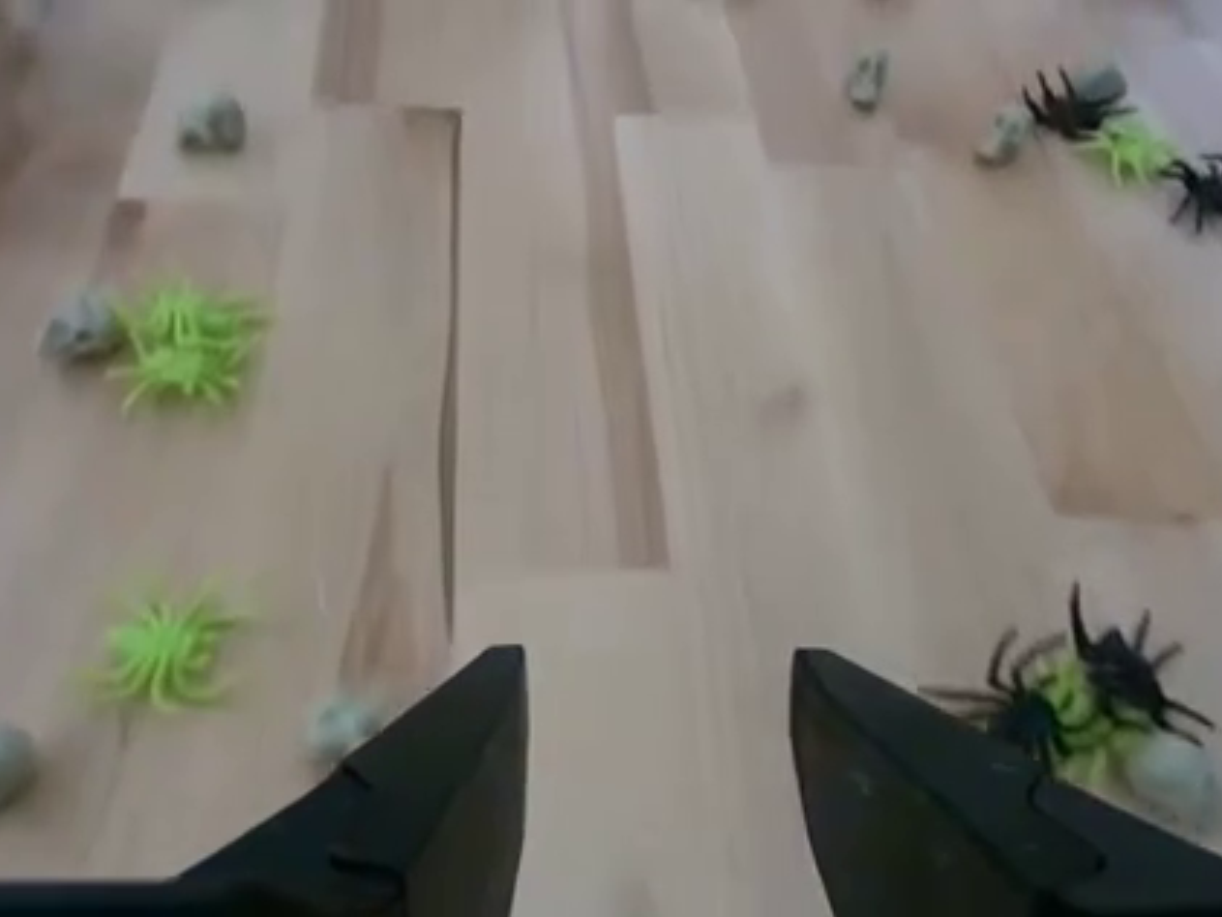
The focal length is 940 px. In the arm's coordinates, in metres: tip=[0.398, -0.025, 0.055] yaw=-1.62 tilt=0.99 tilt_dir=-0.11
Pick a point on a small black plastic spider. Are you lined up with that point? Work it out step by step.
Small black plastic spider: at (1217, 192)
Going straight down, the gripper lands at: (608, 852)
Offset right in the picture ≈ 0.182 m
Offset up in the picture ≈ 0.190 m
Picture right, in the arm's axes = (cos(yaw), sin(yaw)) = (cos(-1.62), sin(-1.62)) = (-0.049, -0.999)
Picture up, in the arm's axes = (-sin(yaw), cos(yaw)) = (0.999, -0.049)
Move = offset right · picture right + offset up · picture up = 0.182 · (-0.049, -0.999) + 0.190 · (0.999, -0.049) = (0.181, -0.191) m
Target = tip + move = (0.398, -0.025) + (0.181, -0.191) = (0.579, -0.216) m
Distance to move = √(0.181² + (-0.191)²) = 0.263 m
Lined up (within 0.02 m)? 0.263 ≥ 0.02, so no
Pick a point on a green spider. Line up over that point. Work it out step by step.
Green spider: at (158, 645)
Going straight down, the gripper lands at: (608, 852)
Offset right in the picture ≈ -0.082 m
Offset up in the picture ≈ 0.033 m
Picture right, in the arm's axes = (cos(yaw), sin(yaw)) = (cos(-1.62), sin(-1.62)) = (-0.049, -0.999)
Picture up, in the arm's axes = (-sin(yaw), cos(yaw)) = (0.999, -0.049)
Move = offset right · picture right + offset up · picture up = -0.082 · (-0.049, -0.999) + 0.033 · (0.999, -0.049) = (0.037, 0.080) m
Target = tip + move = (0.398, -0.025) + (0.037, 0.080) = (0.435, 0.055) m
Distance to move = √(0.037² + 0.080²) = 0.088 m
Lined up before moving (within 0.02 m)? 0.088 ≥ 0.02, so no
